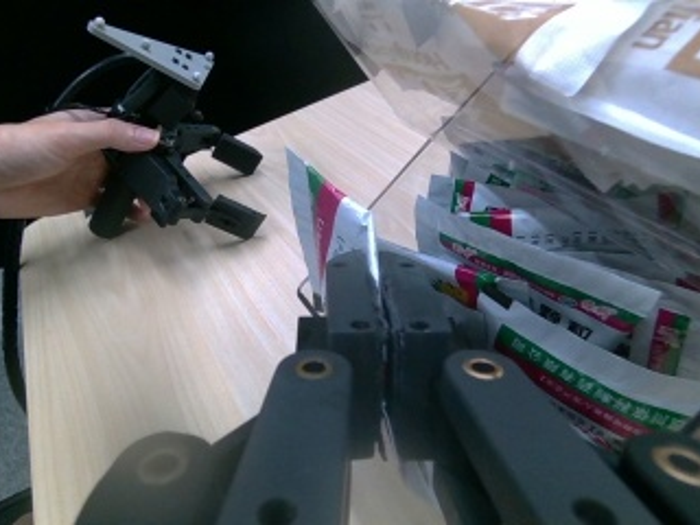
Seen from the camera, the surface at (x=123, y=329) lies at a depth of 30.9 centimeters.
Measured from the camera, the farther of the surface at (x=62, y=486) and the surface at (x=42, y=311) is the surface at (x=42, y=311).
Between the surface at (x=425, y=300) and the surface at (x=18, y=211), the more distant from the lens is the surface at (x=18, y=211).
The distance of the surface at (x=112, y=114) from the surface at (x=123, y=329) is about 14.7 centimeters.
